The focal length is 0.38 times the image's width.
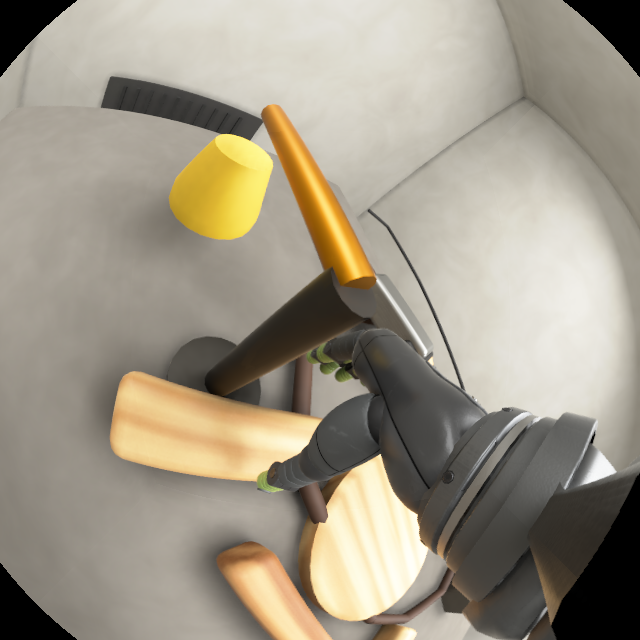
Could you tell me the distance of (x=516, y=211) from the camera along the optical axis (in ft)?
4.769

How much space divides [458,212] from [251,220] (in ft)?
7.551

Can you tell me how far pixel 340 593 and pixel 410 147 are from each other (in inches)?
105.14

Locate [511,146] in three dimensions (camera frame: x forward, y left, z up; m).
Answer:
(1.336, -1.800, 1.631)

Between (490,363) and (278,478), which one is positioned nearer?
(278,478)

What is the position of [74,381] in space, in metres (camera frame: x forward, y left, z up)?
(0.125, 0.210, -0.053)

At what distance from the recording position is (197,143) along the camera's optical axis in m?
0.355

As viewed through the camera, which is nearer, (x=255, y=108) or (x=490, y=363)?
(x=255, y=108)

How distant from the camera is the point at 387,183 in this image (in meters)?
2.219

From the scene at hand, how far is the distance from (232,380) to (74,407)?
0.152 metres

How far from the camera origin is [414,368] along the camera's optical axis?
0.096 meters

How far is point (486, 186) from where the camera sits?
1613 millimetres

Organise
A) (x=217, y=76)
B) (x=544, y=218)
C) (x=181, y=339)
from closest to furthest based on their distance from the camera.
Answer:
(x=181, y=339) → (x=217, y=76) → (x=544, y=218)

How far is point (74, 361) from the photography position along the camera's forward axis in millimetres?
131

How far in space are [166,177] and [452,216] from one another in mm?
2321

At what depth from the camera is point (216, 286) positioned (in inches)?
10.70

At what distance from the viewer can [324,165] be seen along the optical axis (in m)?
1.809

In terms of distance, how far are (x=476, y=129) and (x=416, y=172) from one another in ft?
2.861

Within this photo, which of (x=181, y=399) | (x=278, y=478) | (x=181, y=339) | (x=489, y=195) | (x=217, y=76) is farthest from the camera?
(x=489, y=195)

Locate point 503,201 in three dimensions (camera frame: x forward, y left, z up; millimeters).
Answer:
(1524, -1622, 1048)

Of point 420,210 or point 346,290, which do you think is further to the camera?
point 420,210

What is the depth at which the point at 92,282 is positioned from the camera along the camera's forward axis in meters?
0.165

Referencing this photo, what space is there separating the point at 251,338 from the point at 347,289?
2.75 inches
